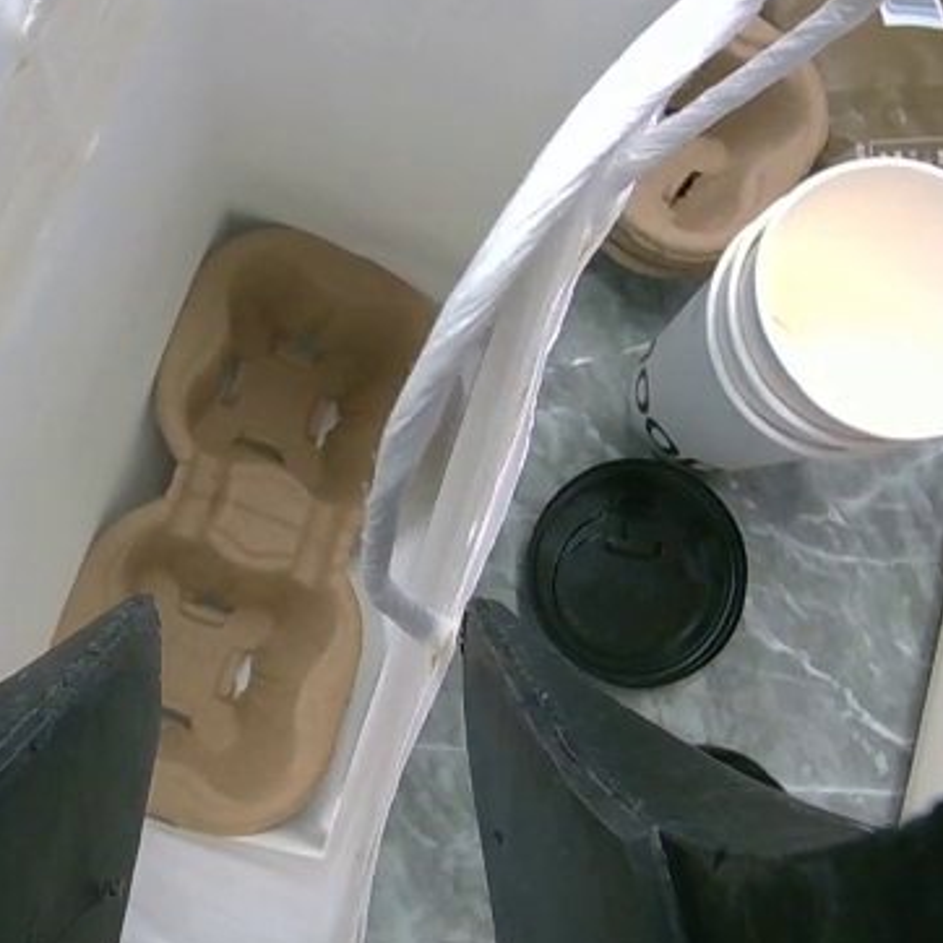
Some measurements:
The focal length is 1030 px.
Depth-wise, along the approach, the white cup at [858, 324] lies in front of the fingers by 154 mm.
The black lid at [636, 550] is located 301 mm from the end effector's fingertips.
